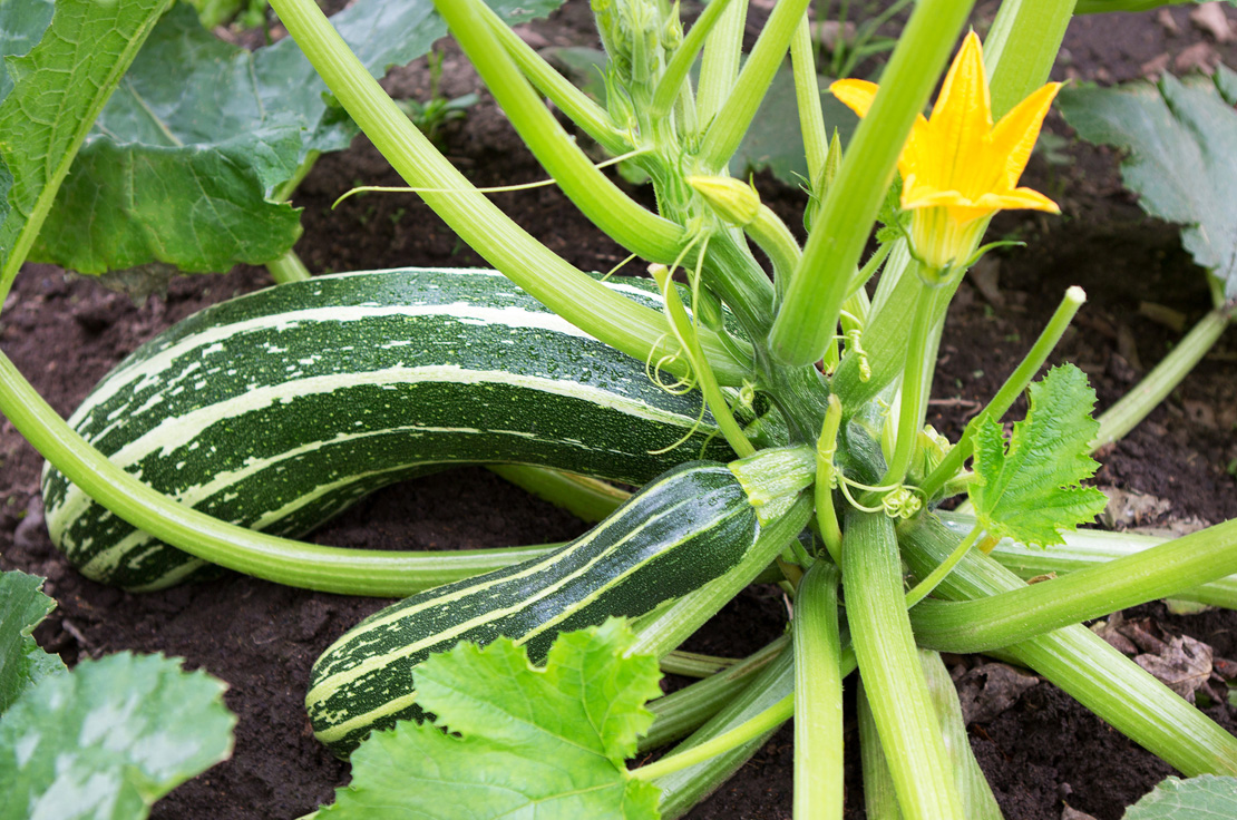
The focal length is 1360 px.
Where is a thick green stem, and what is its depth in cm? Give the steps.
Location: (1007, 390)
Edge pixels: (925, 496), (1083, 293)
Apparent span = √((1083 − 925)² + (496 − 293)²) = 257 px
Physical span ≈ 10.2 cm
Distance = focal length × physical span / apparent span = 1360 × 10.2 / 257 = 54.0 cm
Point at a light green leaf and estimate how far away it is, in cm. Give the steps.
Location: (1039, 464)
Edge pixels: (1013, 538), (1075, 368)
Apparent span = √((1075 − 1013)² + (538 − 368)²) = 181 px
Physical span ≈ 6.9 cm
Distance = focal length × physical span / apparent span = 1360 × 6.9 / 181 = 51.8 cm
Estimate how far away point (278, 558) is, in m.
0.670
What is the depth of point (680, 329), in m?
0.544
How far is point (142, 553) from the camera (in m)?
0.731
